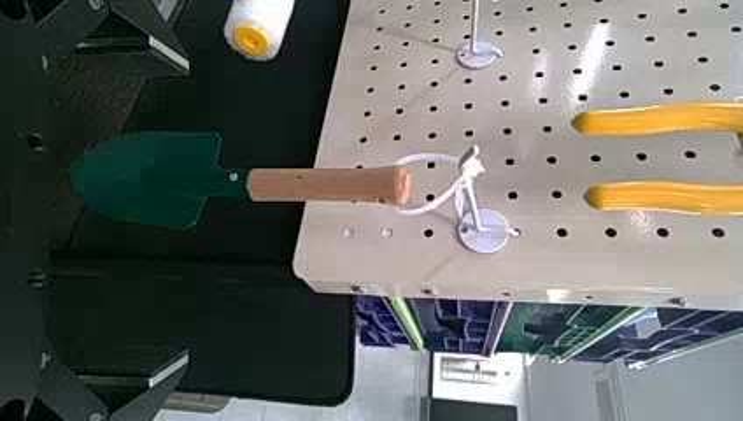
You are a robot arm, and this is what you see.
Would you mind estimating how wide the wooden handle at pixel (326, 185) is in inches?

0.6

The wooden handle at pixel (326, 185) is how far from the camera in inches?

7.6

